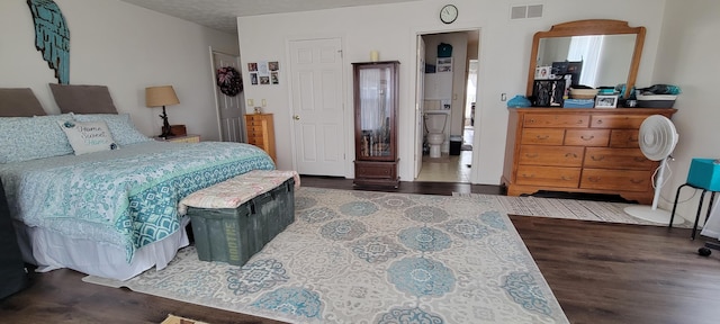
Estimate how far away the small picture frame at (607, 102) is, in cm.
309.4
